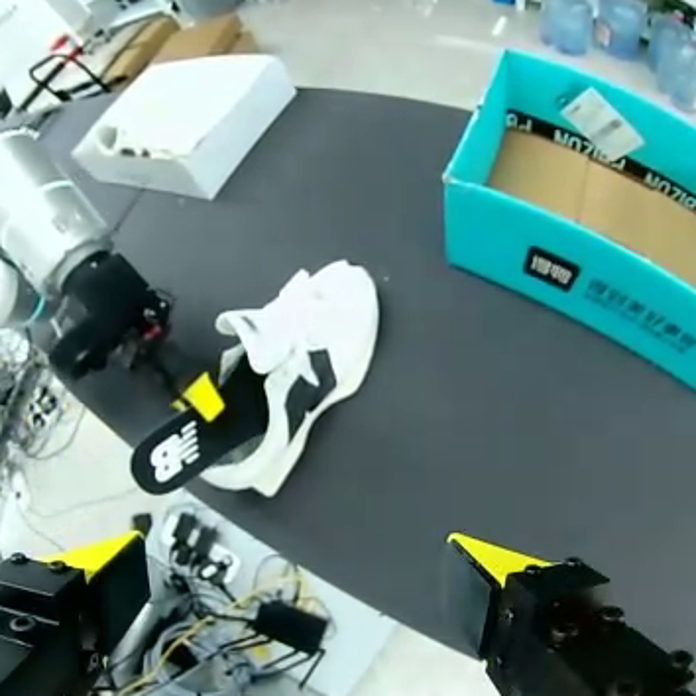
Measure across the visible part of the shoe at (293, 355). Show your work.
Real size ≈ 23.1 cm
Opposite edges: (281, 484), (302, 272)
Size in pixels = √((302 - 281)² + (484 - 272)²) = 213 px
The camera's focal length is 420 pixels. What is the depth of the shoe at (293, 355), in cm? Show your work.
Depth = focal length · real size / size in pixels = 420 · 23.1 / 213 = 45.5 cm
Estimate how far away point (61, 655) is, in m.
0.06
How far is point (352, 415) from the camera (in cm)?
47.2
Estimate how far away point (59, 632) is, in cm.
6.5
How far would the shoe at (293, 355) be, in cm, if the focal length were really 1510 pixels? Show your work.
Depth = focal length · real size / size in pixels = 1510 · 23.1 / 213 = 163.8 cm
